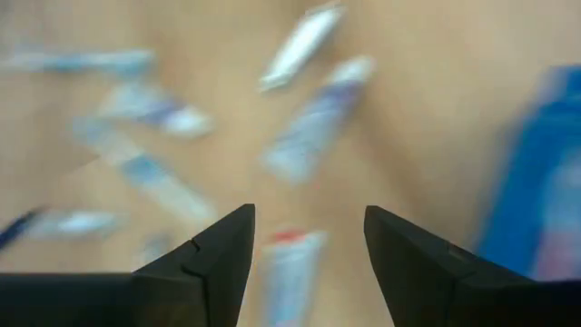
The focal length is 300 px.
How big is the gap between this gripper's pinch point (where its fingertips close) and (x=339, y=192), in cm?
12.1

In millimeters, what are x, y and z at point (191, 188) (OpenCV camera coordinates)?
(-83, 20, 254)

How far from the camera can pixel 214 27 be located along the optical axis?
0.27 m

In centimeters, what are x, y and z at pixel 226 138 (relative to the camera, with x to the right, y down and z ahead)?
(-5.2, -2.3, 25.2)

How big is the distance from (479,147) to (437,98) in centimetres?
4.6

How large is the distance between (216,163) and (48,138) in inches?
7.40

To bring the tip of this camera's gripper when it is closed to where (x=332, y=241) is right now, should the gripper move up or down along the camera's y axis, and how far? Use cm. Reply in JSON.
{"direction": "down", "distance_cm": 3.9}

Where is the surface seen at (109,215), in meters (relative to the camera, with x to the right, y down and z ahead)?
(-0.164, 0.046, 0.268)

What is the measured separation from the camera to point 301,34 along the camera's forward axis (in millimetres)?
232

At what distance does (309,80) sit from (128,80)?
17.5 centimetres

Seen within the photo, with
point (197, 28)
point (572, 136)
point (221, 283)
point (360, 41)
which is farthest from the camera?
point (197, 28)

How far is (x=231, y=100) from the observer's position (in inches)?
10.06

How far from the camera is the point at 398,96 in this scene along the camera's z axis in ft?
0.74

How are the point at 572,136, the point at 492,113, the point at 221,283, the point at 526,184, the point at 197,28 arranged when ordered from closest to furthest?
the point at 221,283
the point at 572,136
the point at 526,184
the point at 492,113
the point at 197,28

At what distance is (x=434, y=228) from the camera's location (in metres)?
0.21

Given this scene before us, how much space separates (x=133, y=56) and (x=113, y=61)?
0.02 m

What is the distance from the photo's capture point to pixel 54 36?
1.015 feet

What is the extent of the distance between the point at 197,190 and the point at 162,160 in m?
0.04

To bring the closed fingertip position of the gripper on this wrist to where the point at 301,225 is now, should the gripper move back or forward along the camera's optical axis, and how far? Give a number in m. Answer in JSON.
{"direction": "forward", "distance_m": 0.120}

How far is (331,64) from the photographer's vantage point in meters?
0.24

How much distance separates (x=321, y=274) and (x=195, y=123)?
6.50 inches

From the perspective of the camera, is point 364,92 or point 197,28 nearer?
point 364,92

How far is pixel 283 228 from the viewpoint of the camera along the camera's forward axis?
232 mm

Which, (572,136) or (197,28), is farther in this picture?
(197,28)

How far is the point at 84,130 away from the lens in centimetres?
28.6

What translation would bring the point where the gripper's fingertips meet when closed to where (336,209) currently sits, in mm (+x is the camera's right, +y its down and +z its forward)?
(26, 15, 116)

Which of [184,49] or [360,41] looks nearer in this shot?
[360,41]
